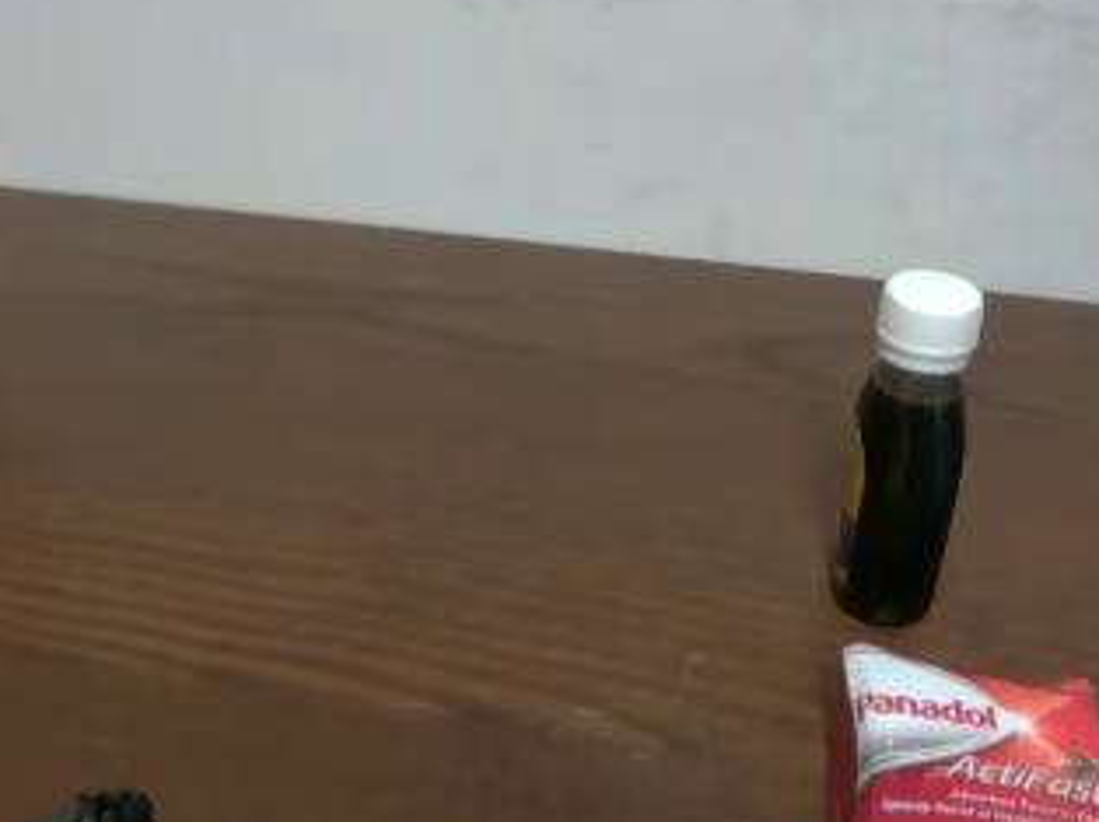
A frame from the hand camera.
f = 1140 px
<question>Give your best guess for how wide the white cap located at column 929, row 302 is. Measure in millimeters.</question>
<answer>~29 millimeters</answer>
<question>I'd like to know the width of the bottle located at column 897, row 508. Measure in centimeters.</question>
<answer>~3.0 centimeters</answer>
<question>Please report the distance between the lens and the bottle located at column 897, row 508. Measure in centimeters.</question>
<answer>~34.7 centimeters</answer>
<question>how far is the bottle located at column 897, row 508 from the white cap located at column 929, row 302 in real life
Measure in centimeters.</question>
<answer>~6.5 centimeters</answer>
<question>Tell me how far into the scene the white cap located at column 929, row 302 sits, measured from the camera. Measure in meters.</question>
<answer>~0.323 meters</answer>
